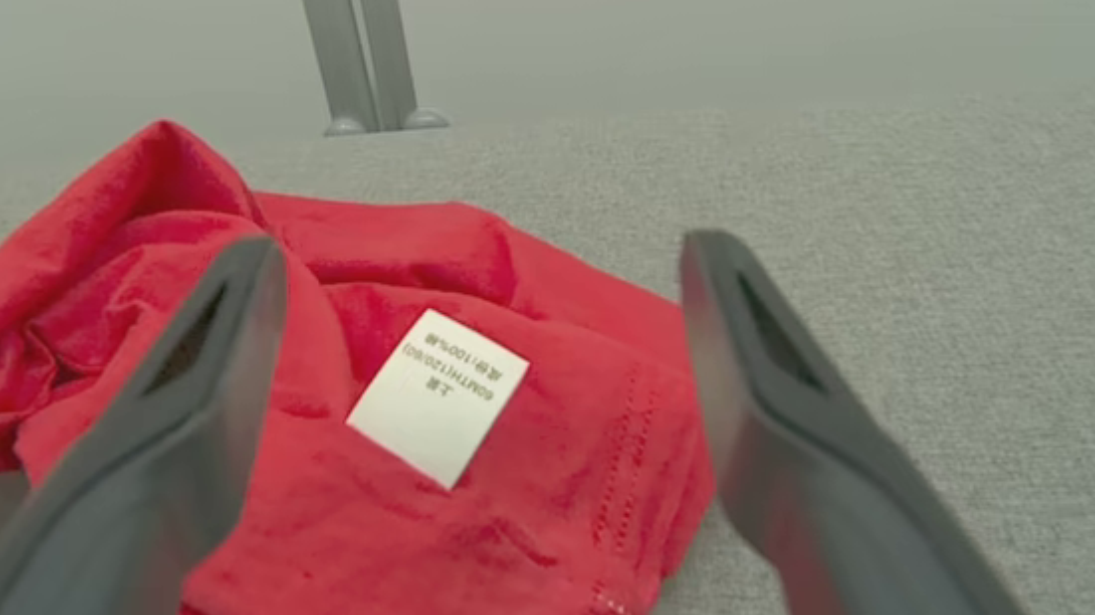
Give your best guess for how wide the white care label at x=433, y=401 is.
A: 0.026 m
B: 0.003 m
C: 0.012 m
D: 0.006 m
A
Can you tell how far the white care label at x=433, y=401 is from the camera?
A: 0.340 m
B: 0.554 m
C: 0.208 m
C
